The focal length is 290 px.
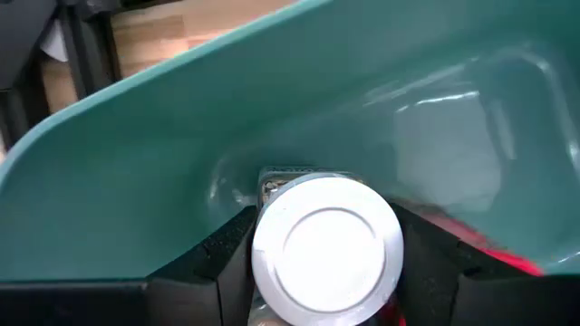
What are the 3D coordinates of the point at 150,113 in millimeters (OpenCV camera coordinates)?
(-47, -17, 96)

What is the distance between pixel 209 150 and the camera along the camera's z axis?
0.573ft

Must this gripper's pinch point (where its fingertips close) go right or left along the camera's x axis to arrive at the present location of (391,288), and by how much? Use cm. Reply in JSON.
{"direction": "right", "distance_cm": 1.9}

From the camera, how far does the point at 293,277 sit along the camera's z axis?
0.263ft

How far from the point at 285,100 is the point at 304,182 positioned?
0.250ft

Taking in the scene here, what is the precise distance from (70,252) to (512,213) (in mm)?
236

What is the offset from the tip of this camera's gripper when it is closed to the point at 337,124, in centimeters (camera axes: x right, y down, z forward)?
(1.8, -4.5, 7.5)

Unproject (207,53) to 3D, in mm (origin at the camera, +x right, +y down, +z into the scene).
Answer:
(-22, -29, 76)

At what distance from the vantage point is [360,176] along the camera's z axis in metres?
0.188

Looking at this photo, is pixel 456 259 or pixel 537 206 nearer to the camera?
pixel 456 259

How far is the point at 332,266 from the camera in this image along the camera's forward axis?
0.082 meters

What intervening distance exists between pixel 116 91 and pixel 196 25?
135 mm

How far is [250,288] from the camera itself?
0.092 meters

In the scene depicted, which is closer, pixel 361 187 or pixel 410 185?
pixel 361 187

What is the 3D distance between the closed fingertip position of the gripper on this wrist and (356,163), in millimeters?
86

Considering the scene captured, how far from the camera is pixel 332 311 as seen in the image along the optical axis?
0.081m

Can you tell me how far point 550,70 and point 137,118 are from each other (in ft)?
0.728

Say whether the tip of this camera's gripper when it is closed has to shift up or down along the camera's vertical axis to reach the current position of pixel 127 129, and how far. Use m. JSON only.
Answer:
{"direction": "up", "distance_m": 0.031}

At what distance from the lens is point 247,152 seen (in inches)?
7.47

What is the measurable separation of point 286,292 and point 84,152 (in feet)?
0.266

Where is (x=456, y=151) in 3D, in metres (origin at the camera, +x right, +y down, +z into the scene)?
(0.102, -0.009, 0.182)

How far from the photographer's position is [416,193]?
0.187 metres

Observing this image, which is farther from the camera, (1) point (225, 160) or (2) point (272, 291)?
(1) point (225, 160)

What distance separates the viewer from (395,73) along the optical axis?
17.4cm

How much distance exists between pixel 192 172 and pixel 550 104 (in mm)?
219
